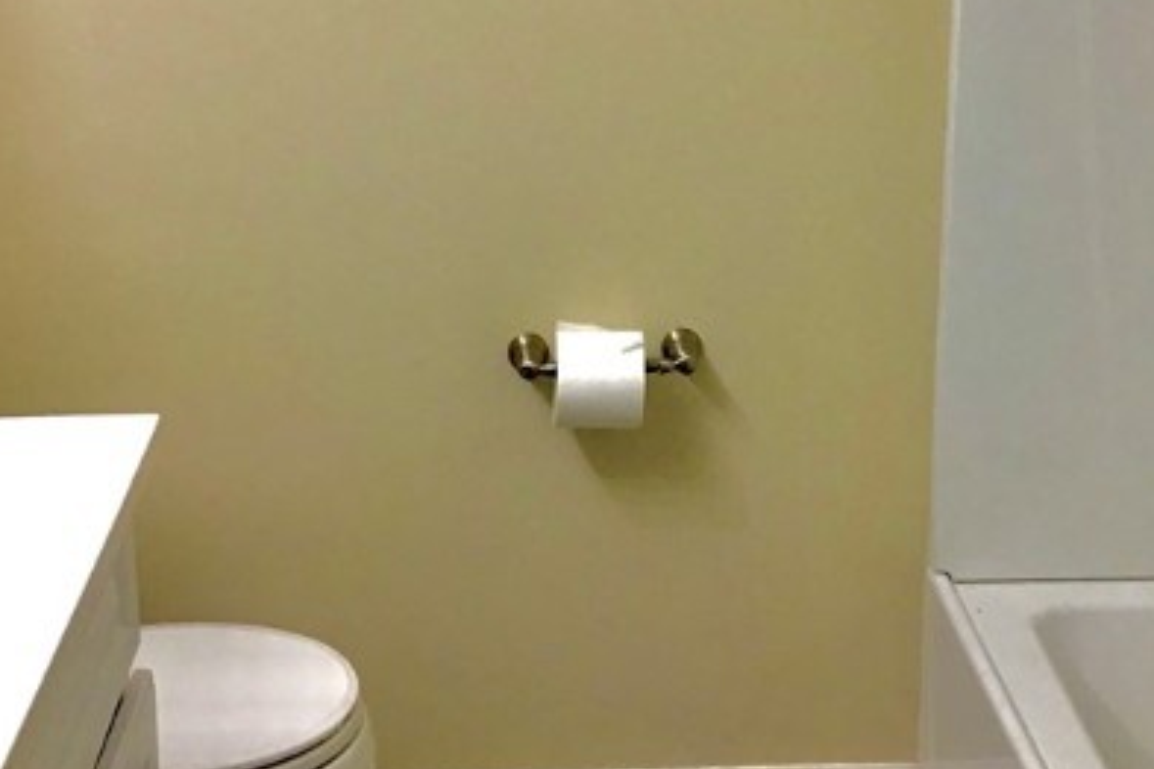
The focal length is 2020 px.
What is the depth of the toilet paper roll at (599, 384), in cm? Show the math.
Opposite edges: (597, 326), (597, 430)
Physical size ≈ 12.6 cm
Apparent size = 430 − 326 = 104 px
Distance from the camera = focal length × physical size / apparent size = 2020 × 12.6 / 104 = 244.7 cm
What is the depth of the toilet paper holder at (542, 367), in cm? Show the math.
Opposite edges: (507, 359), (703, 354)
Physical size ≈ 23.8 cm
Apparent size = √((703 − 507)² + (359 − 354)²) = 196 px
Distance from the camera = focal length × physical size / apparent size = 2020 × 23.8 / 196 = 245.3 cm
